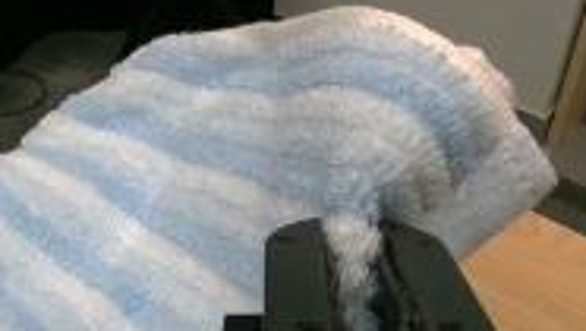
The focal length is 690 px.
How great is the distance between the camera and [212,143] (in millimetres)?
160

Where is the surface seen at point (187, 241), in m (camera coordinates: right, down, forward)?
(-0.021, 0.015, 0.138)

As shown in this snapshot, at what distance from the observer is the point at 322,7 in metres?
1.560

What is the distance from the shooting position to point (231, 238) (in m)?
0.132

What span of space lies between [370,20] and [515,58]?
1304 millimetres

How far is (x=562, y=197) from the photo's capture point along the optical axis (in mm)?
1335

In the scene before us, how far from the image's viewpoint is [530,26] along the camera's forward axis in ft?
4.328

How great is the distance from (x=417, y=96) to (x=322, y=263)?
44 mm

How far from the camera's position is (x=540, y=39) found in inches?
51.99

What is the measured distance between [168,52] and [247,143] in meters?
0.049

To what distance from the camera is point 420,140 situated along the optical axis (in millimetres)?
119

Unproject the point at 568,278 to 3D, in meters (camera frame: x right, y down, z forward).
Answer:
(0.148, 0.061, 0.365)

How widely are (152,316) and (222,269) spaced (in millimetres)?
15

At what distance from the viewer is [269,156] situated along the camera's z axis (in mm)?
141

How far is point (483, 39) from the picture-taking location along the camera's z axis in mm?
1386

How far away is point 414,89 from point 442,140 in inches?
0.41

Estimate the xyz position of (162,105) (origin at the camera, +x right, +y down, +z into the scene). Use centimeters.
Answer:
(-3.3, -1.5, 17.5)

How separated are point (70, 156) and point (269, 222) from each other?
0.215ft

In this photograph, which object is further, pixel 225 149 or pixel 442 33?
pixel 442 33

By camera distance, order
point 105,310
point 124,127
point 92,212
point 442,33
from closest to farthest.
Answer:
1. point 105,310
2. point 92,212
3. point 124,127
4. point 442,33

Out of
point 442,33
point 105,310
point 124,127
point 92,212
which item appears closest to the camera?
point 105,310

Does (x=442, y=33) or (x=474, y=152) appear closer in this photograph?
(x=474, y=152)

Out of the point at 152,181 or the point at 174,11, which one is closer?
the point at 152,181
